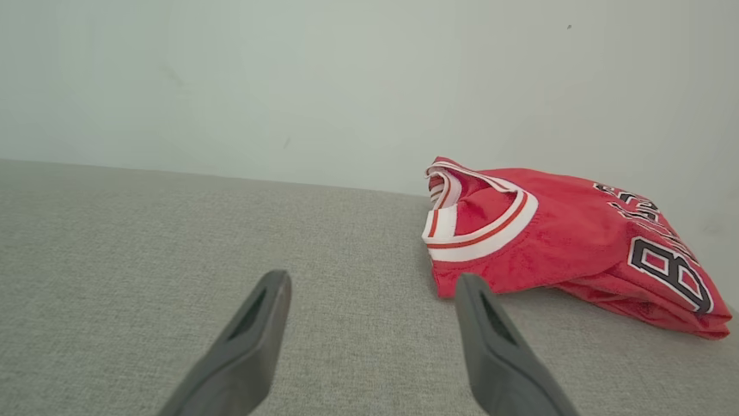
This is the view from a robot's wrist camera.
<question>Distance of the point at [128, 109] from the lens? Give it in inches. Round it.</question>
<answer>Its depth is about 24 in.</answer>
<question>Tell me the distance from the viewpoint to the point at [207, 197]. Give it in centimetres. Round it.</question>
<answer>Roughly 42 cm.</answer>
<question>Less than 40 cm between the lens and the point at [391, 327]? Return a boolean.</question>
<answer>true</answer>
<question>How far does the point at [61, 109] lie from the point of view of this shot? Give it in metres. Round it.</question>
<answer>The camera is 0.62 m from the point at [61, 109].</answer>
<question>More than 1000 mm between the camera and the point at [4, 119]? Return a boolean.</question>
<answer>false</answer>
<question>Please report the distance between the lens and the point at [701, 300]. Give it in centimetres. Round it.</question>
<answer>The point at [701, 300] sits about 27 cm away.</answer>
